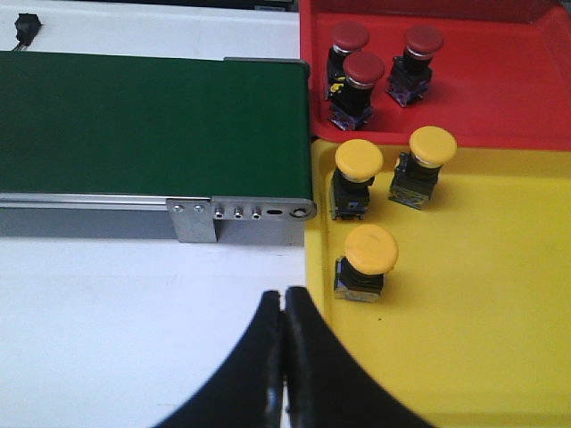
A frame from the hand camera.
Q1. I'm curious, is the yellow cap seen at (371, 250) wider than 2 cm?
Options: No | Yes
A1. Yes

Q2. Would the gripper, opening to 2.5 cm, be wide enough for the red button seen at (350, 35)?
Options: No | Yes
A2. No

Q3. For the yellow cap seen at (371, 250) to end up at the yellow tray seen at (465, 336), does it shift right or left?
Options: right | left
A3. right

